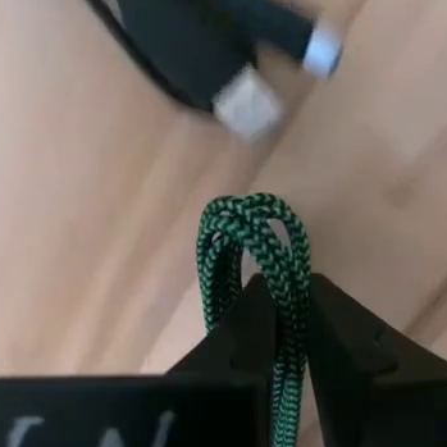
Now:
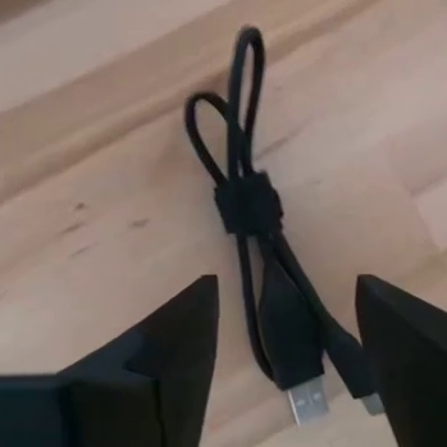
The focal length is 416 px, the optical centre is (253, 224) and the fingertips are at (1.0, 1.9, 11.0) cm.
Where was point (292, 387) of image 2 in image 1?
[217, 95]
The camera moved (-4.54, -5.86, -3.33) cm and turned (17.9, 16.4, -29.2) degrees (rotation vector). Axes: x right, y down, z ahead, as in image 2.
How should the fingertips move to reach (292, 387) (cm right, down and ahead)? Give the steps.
In image 1: (217, 95)
Lens distortion: small
With the camera's turn undone = (217, 95) rotated by (-17.9, -16.4, 29.2) degrees = (137, 190)
Shift in y = 190 - 387 = -197 px
Pixels from centre = 190 - 224 = -34 px
Depth = (focal length · move down - pixels from centre · move ahead) / shift = (416 · (-5.86) - (-34) · (-3.33)) / (-197) = (-2437.76 - 113.22) / (-197) = -2550.98 / (-197) = 12.9 cm
Right of the camera = (x - centre x) · depth / focal length = (292 - 253) · 12.9 / 416 = 1.2 cm
Down from the camera = (y - centre y) · depth / focal length = (387 - 224) · 12.9 / 416 = 5.1 cm
Offset = (right, down, depth) - fingertips = (1.2, 5.1, 12.9) - (1.0, 1.9, 11.0) = (0.2, 3.2, 1.9) cm
Would the fingertips close on that exact spot? no
